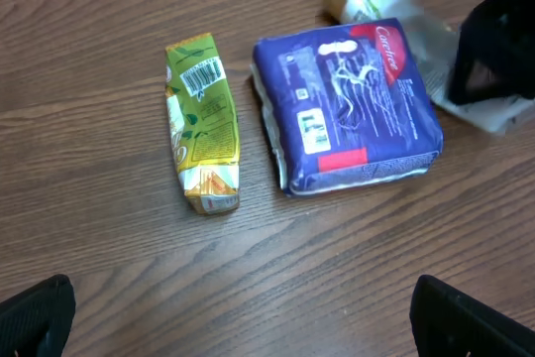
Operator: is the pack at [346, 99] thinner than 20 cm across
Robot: yes
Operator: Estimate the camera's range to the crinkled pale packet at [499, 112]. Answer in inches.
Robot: 10.8 in
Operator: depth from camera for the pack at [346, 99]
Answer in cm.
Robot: 24.1 cm
